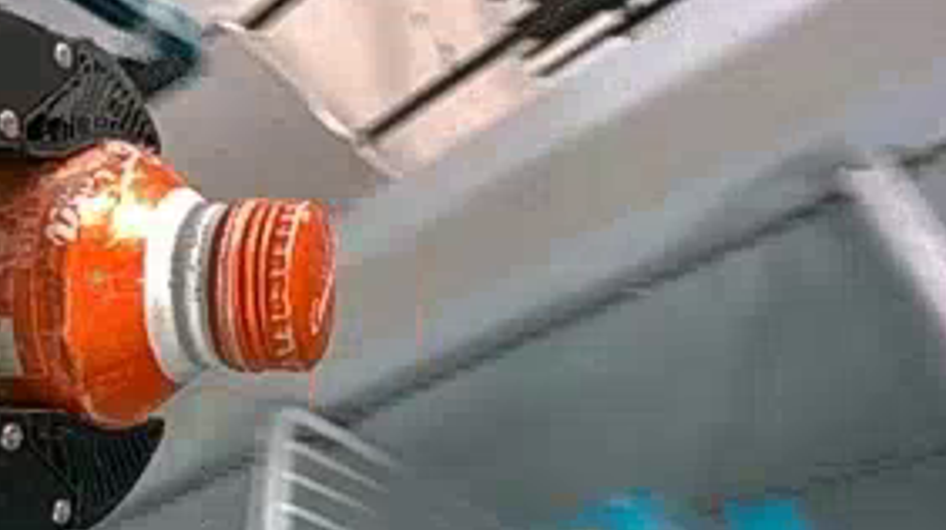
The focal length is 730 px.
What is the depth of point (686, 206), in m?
0.302
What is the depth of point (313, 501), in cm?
40.0
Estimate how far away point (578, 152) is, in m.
0.283
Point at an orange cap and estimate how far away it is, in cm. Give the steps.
Pixel: (273, 270)
Edges: (273, 202), (273, 367)
Apparent size = 367 - 202 = 165 px
Real size ~ 3.3 cm
Depth = focal length * real size / apparent size = 730 * 3.3 / 165 = 14.6 cm
